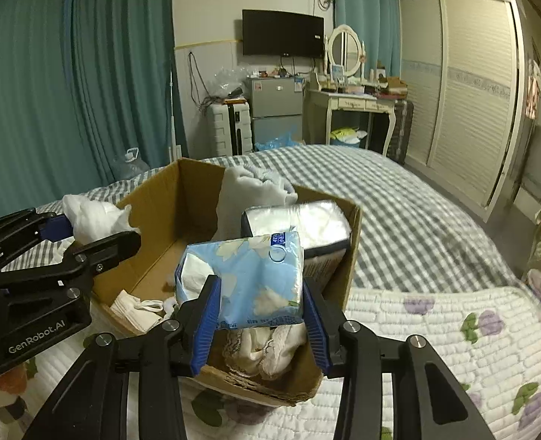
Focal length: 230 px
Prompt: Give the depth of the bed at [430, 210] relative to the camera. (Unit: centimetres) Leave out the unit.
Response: 32.7

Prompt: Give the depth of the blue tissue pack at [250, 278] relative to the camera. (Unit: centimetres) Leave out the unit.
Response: 11.6

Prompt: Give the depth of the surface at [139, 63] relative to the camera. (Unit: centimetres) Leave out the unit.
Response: 132.8

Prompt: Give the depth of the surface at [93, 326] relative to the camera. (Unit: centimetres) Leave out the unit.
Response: 19.0

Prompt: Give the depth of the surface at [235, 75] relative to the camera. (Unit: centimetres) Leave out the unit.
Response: 148.6

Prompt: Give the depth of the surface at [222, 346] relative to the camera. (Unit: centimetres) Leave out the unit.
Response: 19.1

